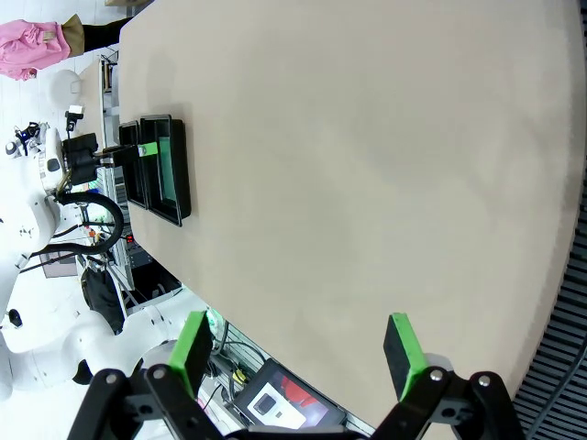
[request] How far from the camera would you say the spot at pixel [27, 192] is?
[reply] 17.1 inches.
[request] Need to know the nearer one: the spot at pixel [205, 396] or the spot at pixel [481, 332].
[reply] The spot at pixel [481, 332].
[request] Less than 30 inches from the camera: is that where the spot at pixel [182, 61] is? Write 1 for yes and 0 for no.
[reply] 1
[request] Next: the spot at pixel [430, 172] or the spot at pixel [209, 160], which is closer to the camera?
[reply] The spot at pixel [430, 172].
